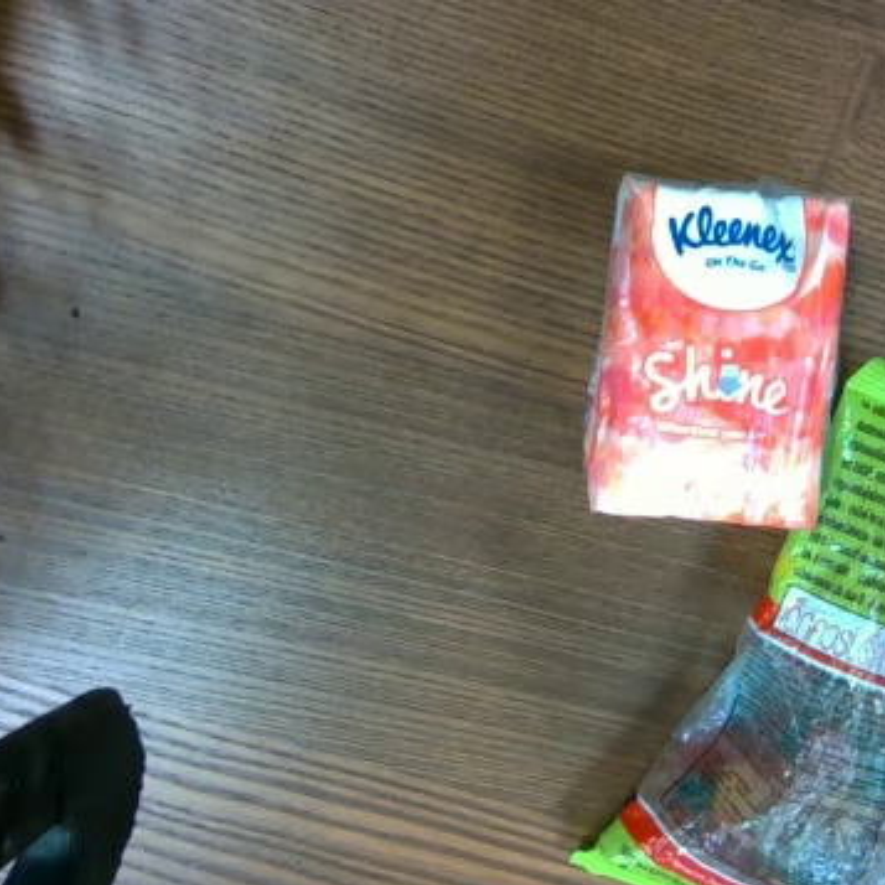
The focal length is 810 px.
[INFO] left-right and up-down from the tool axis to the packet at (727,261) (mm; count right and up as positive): 39, 33
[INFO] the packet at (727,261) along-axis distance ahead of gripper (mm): 100
